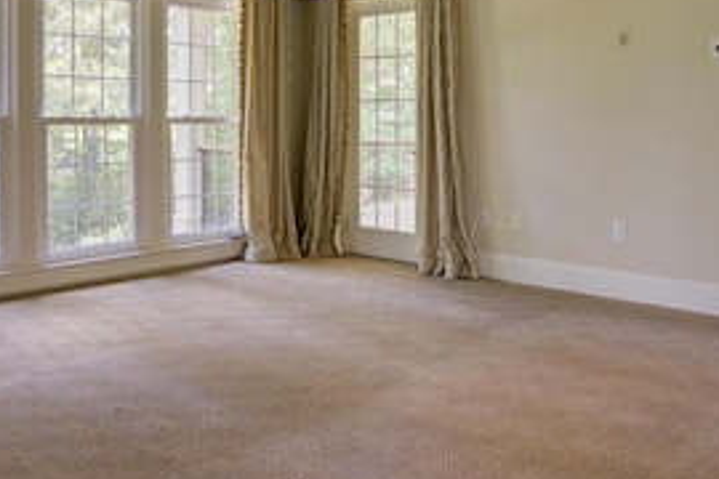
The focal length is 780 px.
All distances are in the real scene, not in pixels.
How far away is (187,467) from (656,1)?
11.9 feet

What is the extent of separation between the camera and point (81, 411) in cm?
326

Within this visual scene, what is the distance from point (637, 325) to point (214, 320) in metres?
2.35

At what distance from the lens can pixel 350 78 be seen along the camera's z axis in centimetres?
618

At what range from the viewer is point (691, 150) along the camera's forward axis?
444cm

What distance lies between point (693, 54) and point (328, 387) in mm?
2824

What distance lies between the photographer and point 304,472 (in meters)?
2.70

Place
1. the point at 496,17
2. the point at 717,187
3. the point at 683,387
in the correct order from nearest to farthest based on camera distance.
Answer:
the point at 683,387
the point at 717,187
the point at 496,17

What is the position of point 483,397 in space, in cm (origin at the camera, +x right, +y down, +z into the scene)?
(52, 63, 332)

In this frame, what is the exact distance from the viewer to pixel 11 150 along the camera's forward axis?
4.92 metres

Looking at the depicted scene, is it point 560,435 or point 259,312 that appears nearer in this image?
point 560,435

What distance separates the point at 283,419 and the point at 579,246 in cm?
264

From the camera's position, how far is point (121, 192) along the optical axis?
556cm

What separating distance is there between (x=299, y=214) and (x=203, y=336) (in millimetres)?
2360

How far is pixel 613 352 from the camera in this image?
12.7 feet

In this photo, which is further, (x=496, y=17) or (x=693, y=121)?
(x=496, y=17)

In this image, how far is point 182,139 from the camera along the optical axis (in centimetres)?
591

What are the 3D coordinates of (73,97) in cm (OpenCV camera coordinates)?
(-191, -97, 520)

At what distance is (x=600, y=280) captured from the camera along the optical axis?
4.96 meters

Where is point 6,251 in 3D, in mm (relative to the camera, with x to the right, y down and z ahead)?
(-2205, 44, 5034)

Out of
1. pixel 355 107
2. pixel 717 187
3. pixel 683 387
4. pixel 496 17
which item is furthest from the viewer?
pixel 355 107

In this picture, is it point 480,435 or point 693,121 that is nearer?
point 480,435

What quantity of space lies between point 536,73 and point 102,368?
3188mm
